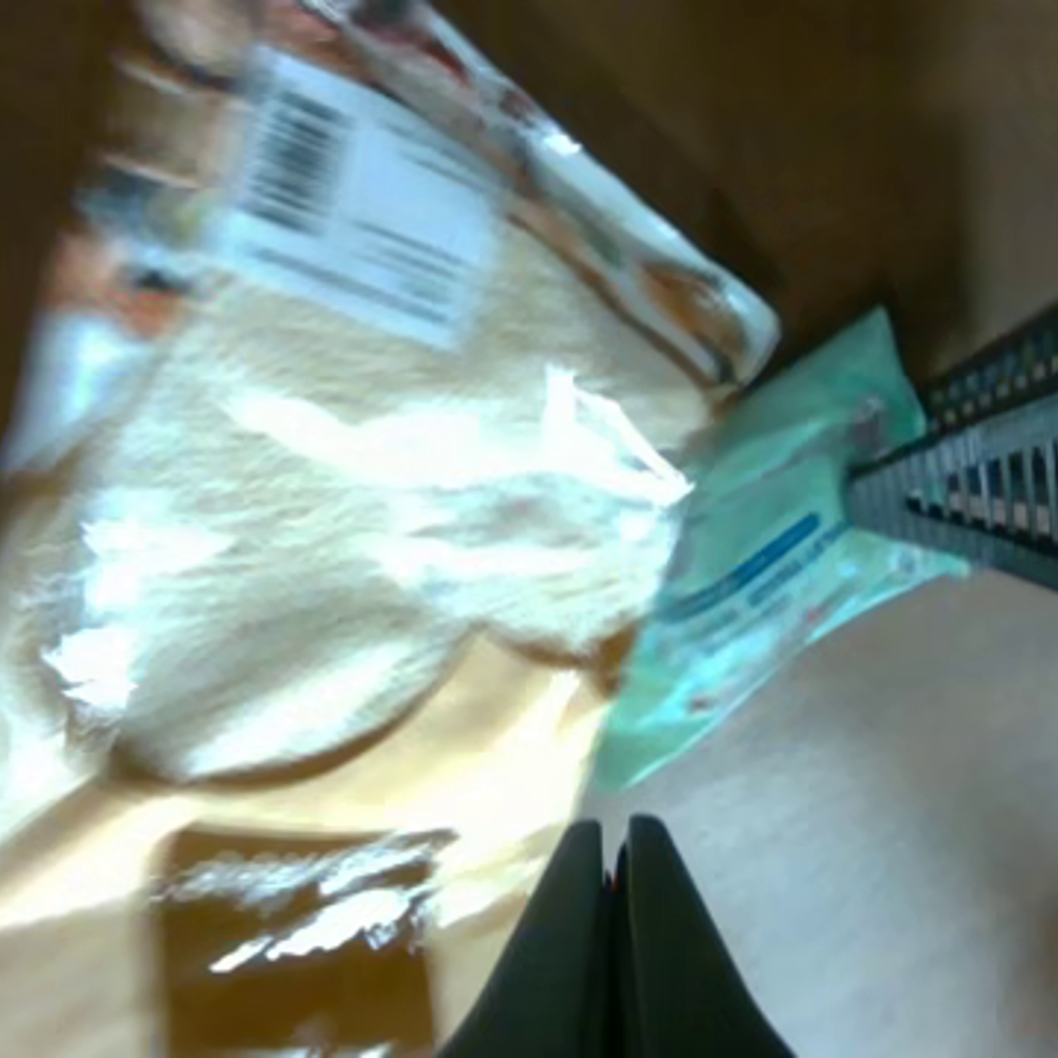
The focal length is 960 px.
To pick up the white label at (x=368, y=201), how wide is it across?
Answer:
approx. 4.4 cm
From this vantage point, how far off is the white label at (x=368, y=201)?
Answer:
approx. 16.9 cm
